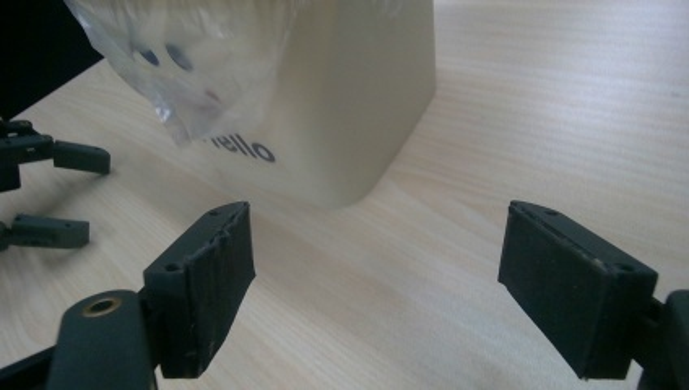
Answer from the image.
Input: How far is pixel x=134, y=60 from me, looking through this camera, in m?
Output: ~0.16 m
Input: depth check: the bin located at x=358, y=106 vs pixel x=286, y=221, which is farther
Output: pixel x=286, y=221
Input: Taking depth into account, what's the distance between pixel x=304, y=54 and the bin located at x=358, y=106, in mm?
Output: ~46 mm
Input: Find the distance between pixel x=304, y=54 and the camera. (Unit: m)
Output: ~0.14 m
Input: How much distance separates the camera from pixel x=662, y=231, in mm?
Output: ~156 mm
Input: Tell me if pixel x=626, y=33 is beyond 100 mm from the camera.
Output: yes
